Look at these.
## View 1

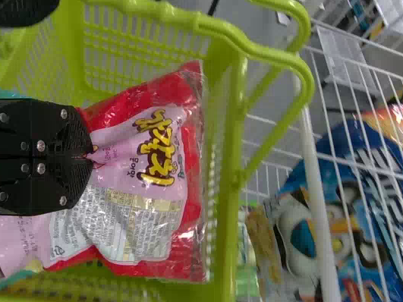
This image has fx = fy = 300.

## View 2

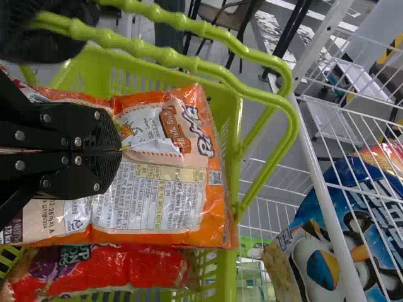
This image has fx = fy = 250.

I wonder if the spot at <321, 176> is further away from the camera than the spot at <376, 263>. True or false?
False
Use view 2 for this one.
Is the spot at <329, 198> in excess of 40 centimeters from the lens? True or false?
False
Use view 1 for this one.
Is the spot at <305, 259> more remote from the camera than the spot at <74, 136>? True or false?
True
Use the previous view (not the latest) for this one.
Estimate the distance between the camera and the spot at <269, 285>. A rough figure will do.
46 centimeters
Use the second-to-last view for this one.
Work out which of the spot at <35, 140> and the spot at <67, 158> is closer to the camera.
The spot at <35, 140>
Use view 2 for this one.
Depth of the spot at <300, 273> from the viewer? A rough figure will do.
39 centimeters
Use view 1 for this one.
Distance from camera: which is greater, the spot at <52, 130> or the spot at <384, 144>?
The spot at <384, 144>
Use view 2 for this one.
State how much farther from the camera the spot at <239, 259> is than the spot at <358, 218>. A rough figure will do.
29 centimeters
